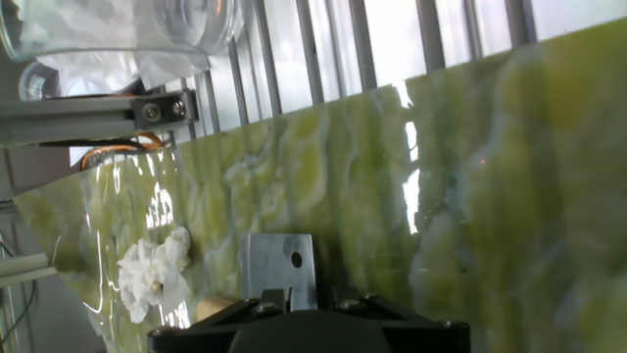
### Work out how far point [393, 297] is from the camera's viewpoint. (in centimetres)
23.6

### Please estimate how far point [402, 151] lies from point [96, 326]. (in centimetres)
60.1

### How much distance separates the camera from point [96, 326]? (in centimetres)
64.2

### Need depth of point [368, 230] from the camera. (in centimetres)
24.4

